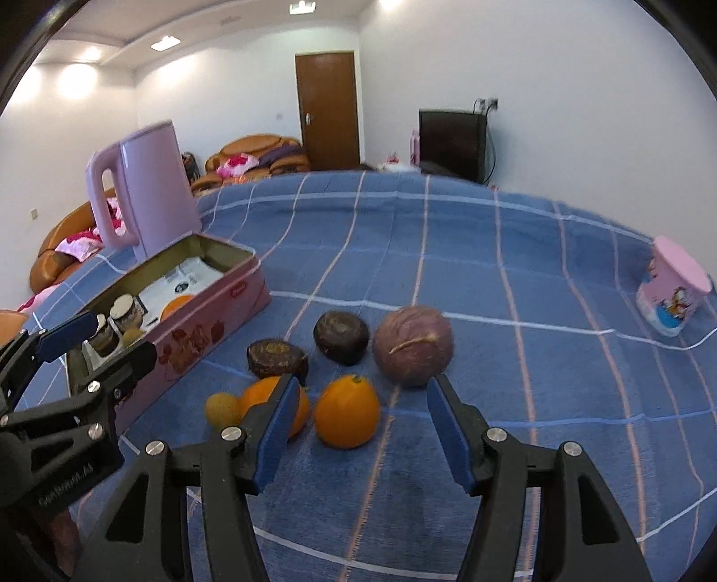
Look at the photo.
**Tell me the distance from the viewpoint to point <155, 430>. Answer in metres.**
0.14

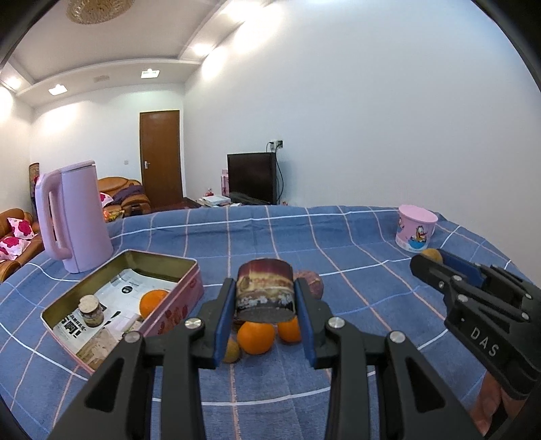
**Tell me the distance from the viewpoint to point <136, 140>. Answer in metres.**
3.25

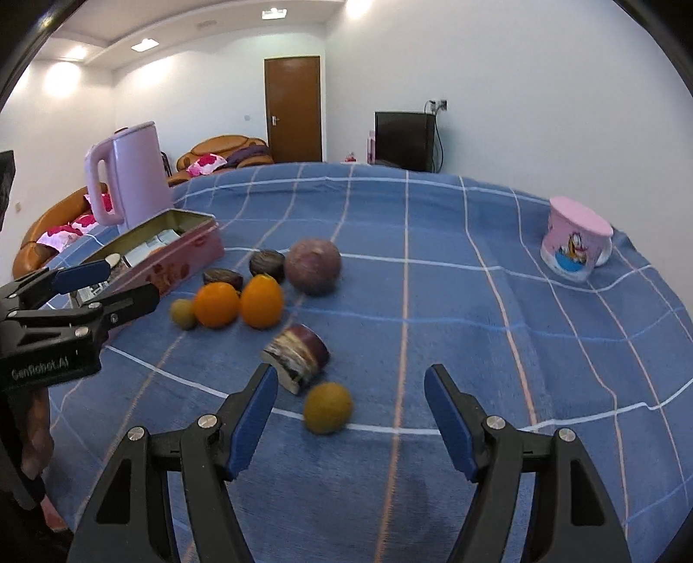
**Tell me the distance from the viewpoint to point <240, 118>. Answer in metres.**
3.15

